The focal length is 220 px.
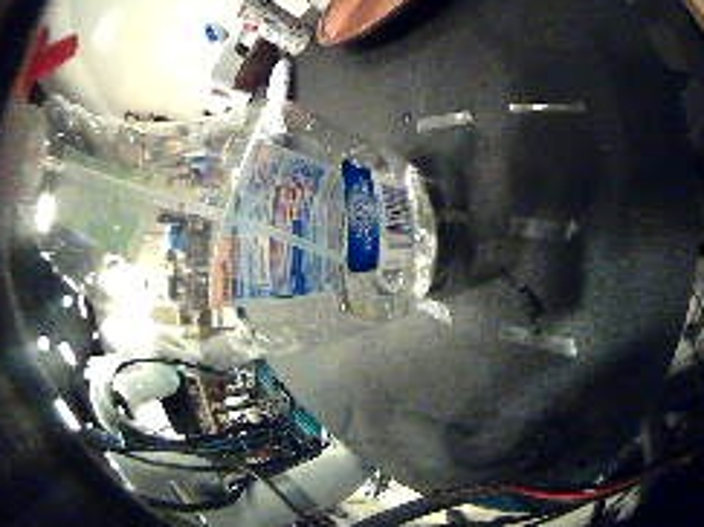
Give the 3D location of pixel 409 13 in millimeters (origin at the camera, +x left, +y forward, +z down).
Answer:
(-54, 134, -284)

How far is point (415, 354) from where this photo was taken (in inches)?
6.36

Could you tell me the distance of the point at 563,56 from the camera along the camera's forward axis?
5.1cm

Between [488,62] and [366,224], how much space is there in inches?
6.21

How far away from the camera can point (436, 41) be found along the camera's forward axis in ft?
0.39

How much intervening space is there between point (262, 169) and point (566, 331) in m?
0.16

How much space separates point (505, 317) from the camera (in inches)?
4.44

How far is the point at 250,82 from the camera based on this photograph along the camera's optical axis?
1.393ft

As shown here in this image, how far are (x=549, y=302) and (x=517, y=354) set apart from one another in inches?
1.49

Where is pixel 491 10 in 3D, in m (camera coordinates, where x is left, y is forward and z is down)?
(-0.113, 0.074, -0.211)

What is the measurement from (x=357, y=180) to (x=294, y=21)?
0.50 meters

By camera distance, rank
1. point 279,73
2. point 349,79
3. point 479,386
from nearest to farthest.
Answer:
1. point 479,386
2. point 349,79
3. point 279,73

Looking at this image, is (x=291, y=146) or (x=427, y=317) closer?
(x=291, y=146)

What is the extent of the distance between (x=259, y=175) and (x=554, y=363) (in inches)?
6.77

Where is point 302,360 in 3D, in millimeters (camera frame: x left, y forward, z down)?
(64, 280, 125)

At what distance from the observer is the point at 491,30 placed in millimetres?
81

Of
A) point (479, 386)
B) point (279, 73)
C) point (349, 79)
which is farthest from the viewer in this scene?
point (279, 73)

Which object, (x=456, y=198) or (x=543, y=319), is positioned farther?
(x=456, y=198)

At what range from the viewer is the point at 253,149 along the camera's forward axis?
6.5cm

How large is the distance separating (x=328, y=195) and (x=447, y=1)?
261 mm

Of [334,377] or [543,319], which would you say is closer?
[543,319]

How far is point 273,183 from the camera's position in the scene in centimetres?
6.6

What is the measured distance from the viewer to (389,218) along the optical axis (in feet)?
0.31
